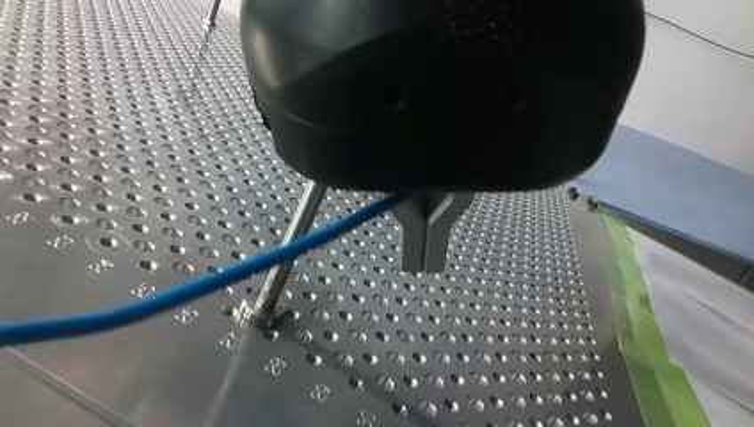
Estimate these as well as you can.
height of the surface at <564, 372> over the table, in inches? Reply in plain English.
Relative to the table, the height of the surface at <564, 372> is 0.0 inches.
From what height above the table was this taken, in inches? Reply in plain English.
The camera is 5.4 inches above the table.
